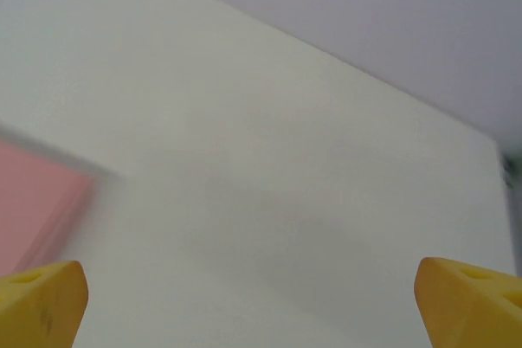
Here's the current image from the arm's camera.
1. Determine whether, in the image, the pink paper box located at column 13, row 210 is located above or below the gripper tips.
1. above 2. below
1.
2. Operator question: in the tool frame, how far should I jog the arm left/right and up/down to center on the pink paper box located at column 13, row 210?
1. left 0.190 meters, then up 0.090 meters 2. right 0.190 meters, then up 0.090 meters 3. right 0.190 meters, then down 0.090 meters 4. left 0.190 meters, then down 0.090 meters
4.
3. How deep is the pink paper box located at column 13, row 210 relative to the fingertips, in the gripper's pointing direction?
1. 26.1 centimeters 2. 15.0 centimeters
2.
